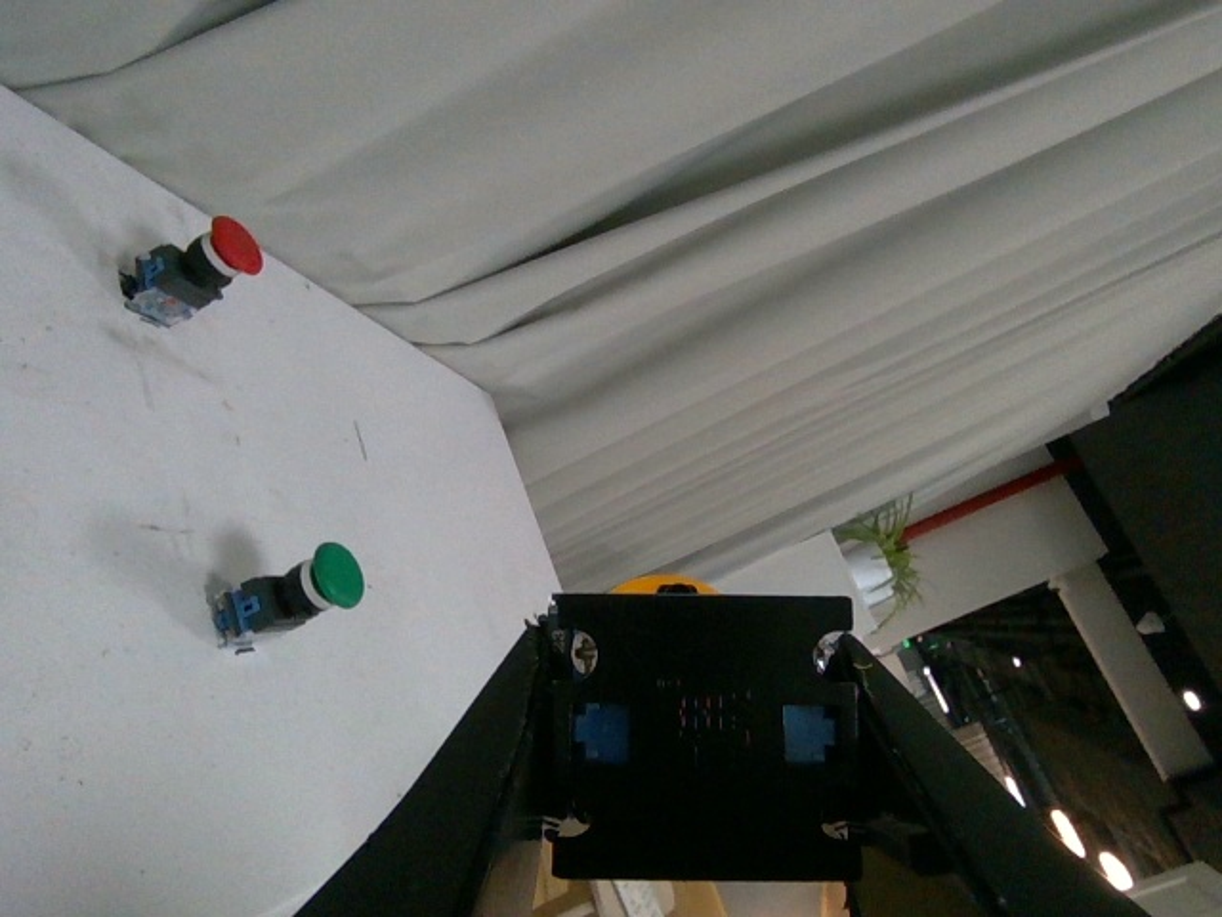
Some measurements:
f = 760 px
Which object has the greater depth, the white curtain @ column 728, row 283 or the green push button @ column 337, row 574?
The white curtain.
